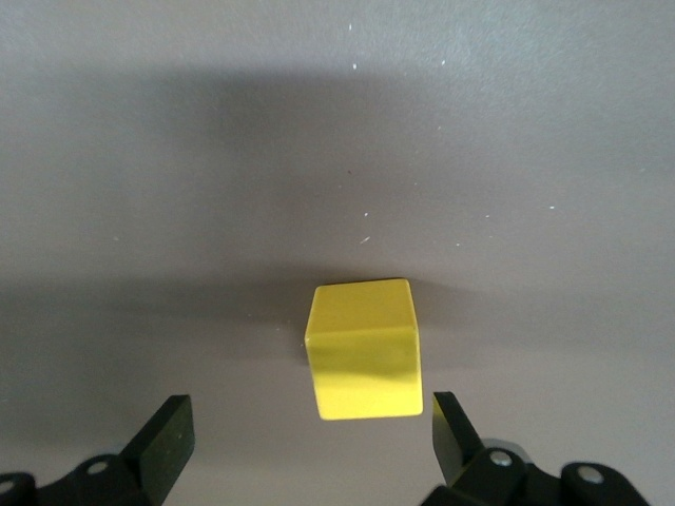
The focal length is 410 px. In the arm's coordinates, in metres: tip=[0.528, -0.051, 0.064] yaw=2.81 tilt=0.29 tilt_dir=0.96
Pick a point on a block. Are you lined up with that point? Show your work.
Block: pixel (362, 336)
Where the gripper would land: (318, 372)
Gap right in the picture ≈ 0.019 m
Gap up in the picture ≈ 0.018 m
Picture right, in the arm's axes = (cos(yaw), sin(yaw)) = (cos(2.81), sin(2.81)) = (-0.946, 0.326)
Picture up, in the arm's axes = (-sin(yaw), cos(yaw)) = (-0.326, -0.946)
Move = gap right × picture right + gap up × picture up = 0.019 × (-0.946, 0.326) + 0.018 × (-0.326, -0.946) = (-0.024, -0.011) m
New position = tip + move = (0.528, -0.051) + (-0.024, -0.011) = (0.504, -0.062) m
Length of the move = √((-0.024)² + (-0.011)²) = 0.026 m
Lined up (within 0.02 m)? 0.026 ≥ 0.02, so no
